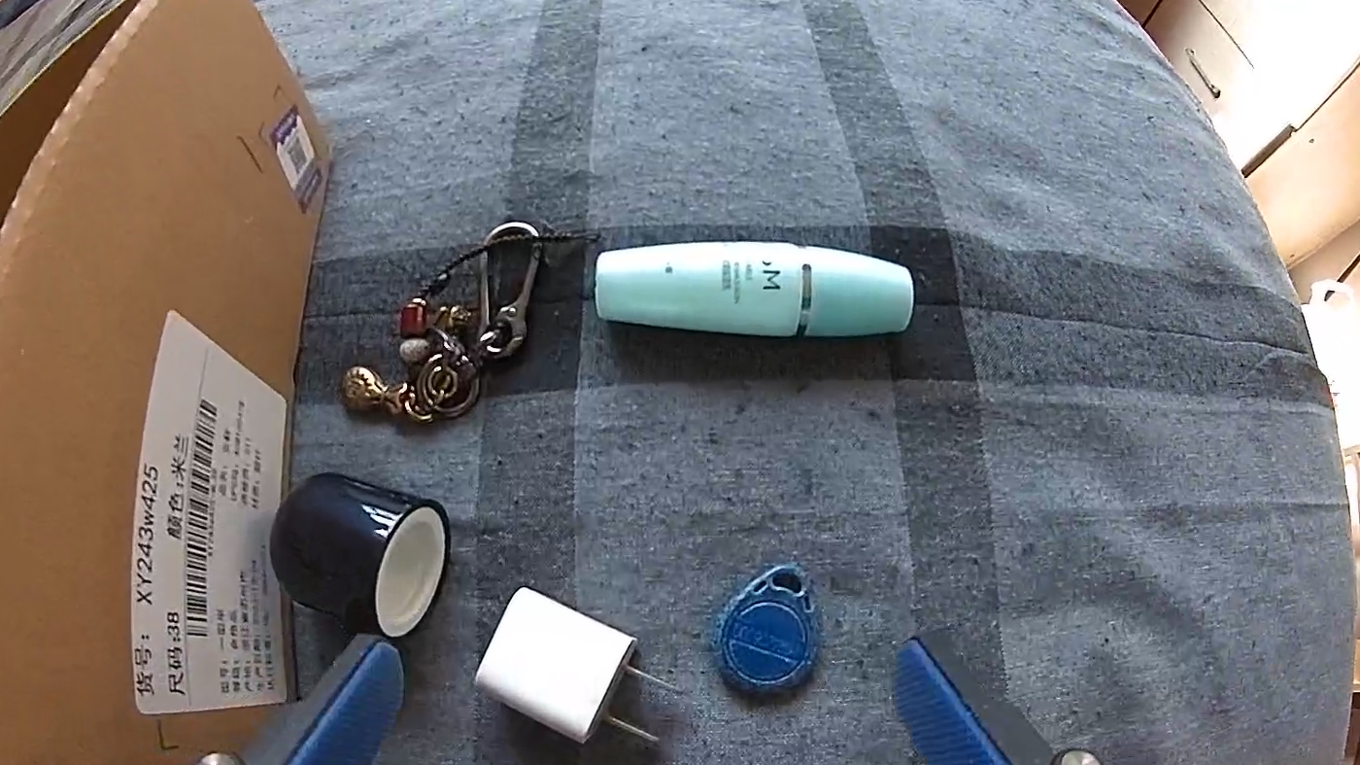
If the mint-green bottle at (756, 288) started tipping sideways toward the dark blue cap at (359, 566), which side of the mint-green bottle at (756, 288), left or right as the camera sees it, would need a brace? left
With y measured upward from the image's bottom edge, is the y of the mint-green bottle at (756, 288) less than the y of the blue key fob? no
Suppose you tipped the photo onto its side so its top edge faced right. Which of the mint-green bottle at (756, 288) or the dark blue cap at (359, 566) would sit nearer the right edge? the mint-green bottle
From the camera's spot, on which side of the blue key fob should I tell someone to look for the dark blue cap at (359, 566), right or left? left
